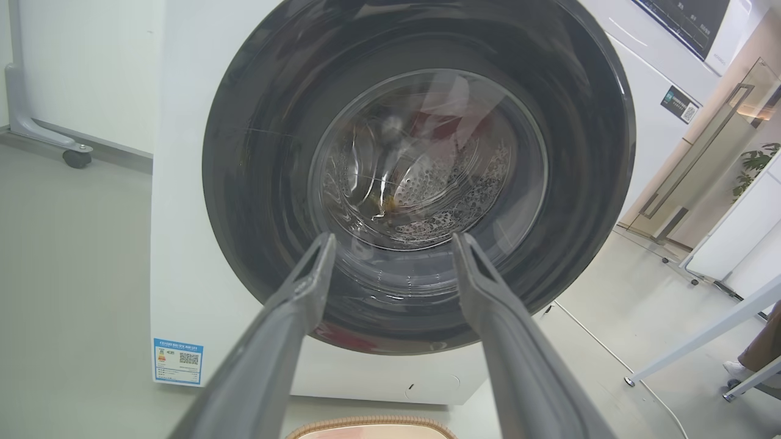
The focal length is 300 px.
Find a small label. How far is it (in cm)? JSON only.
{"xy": [177, 355], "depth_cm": 42.7}
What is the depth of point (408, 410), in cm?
60.5
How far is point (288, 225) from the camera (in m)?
0.342
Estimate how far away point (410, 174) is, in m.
0.390
